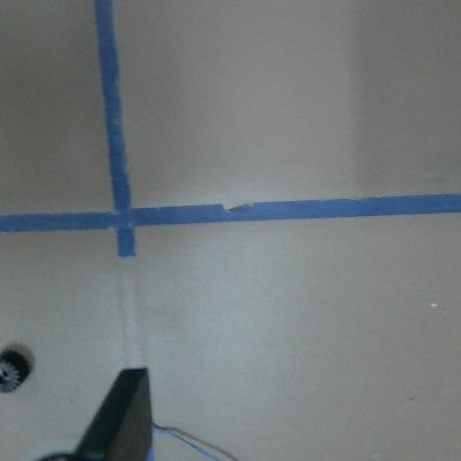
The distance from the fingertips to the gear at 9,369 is 223 mm.
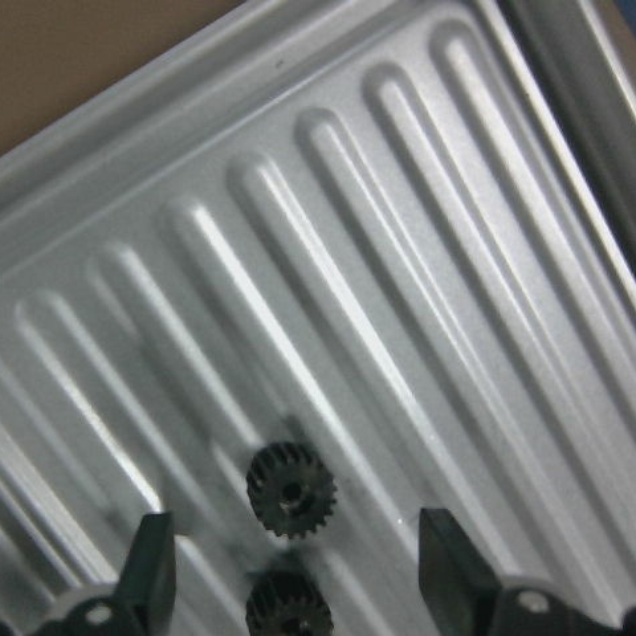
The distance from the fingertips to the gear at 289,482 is 19 mm.
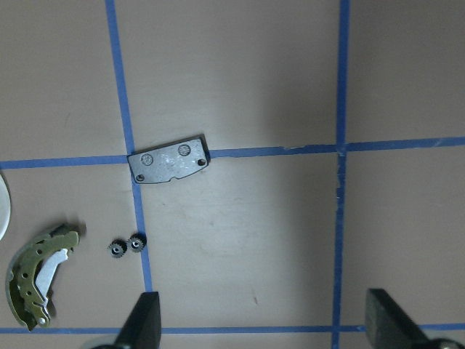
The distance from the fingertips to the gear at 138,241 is 283 mm.
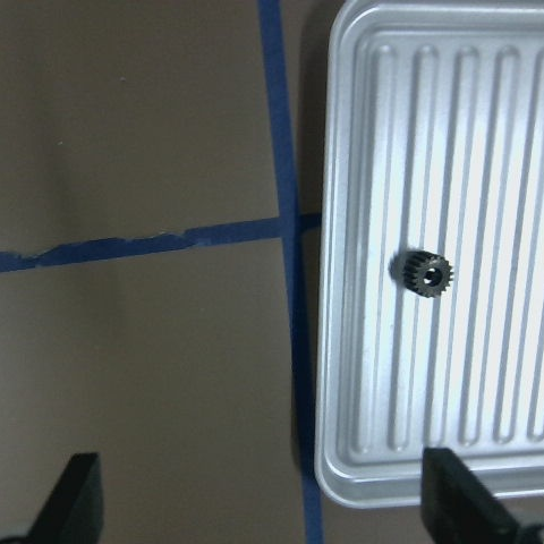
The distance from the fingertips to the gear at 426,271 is 140 mm.
